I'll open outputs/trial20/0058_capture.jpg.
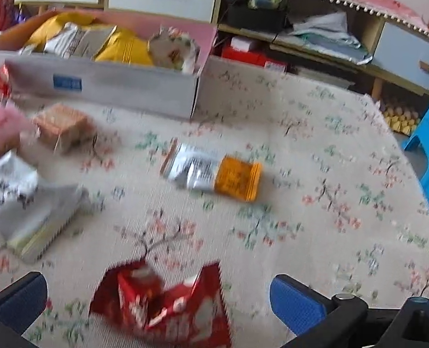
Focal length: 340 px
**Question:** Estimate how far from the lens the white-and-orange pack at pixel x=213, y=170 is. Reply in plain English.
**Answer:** Roughly 25.3 centimetres.

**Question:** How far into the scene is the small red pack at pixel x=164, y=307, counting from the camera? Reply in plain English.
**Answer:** Its depth is about 14.3 centimetres.

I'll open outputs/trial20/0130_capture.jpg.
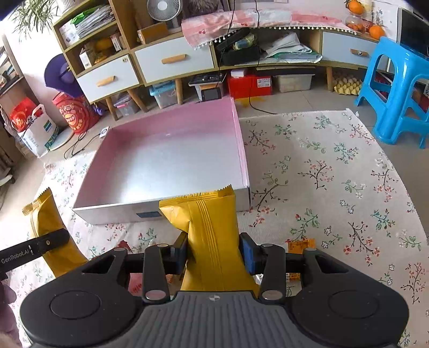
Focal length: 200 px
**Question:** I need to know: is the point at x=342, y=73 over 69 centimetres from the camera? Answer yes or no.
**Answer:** Yes

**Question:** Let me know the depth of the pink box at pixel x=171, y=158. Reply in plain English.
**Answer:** Roughly 32.0 centimetres.

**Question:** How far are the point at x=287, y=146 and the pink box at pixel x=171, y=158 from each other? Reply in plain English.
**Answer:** ~18.6 centimetres

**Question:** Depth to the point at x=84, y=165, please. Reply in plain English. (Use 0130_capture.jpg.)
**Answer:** About 37.1 centimetres from the camera.

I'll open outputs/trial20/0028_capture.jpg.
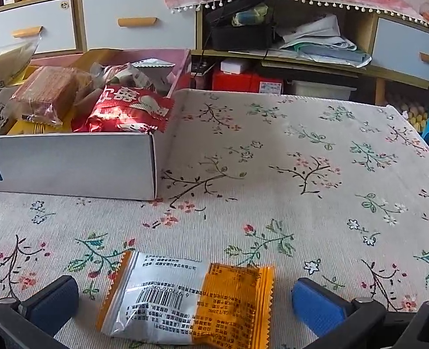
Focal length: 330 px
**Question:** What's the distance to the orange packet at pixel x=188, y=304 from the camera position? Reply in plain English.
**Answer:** It's about 12.8 centimetres away.

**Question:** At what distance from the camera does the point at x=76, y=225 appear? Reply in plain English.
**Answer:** It's about 17.7 centimetres away.

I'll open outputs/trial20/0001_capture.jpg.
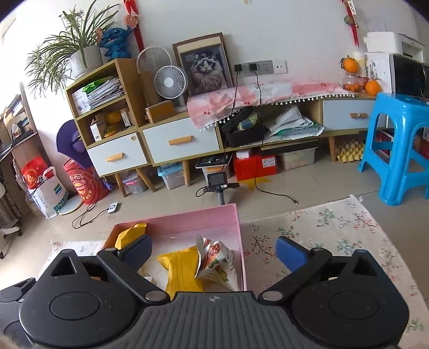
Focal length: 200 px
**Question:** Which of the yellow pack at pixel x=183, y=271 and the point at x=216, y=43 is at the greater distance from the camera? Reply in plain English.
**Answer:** The point at x=216, y=43, I'd say.

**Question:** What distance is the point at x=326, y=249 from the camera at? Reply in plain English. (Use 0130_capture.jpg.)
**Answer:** It's 19.3 centimetres away.

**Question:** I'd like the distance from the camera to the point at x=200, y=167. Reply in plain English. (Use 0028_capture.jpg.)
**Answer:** 23.0 centimetres, roughly.

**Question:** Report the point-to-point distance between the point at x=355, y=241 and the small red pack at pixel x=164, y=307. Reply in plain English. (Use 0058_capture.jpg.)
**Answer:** ~16.6 centimetres

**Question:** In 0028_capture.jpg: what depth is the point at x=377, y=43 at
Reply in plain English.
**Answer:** Its depth is about 88.1 centimetres.

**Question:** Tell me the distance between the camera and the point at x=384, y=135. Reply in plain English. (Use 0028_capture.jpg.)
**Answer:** I'd estimate 29.9 centimetres.

